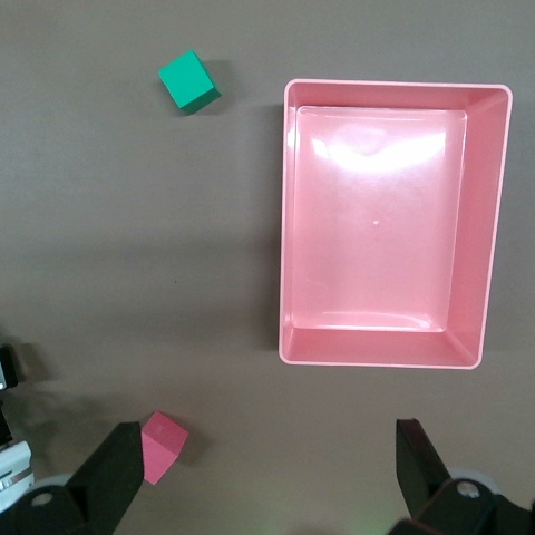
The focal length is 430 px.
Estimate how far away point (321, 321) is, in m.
0.609
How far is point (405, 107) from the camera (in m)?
0.542
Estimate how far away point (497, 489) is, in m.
0.657
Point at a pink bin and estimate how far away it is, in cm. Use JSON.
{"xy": [392, 166], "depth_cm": 56.2}
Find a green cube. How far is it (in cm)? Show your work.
Position in the image: (187, 80)
Opposite edges: (170, 94), (206, 72)
Apparent size = sqrt((206 - 170)^2 + (94 - 72)^2) = 42 px
Actual size ≈ 5.0 cm
Depth = focal length * actual size / apparent size = 430 * 5.0 / 42 = 51.2 cm
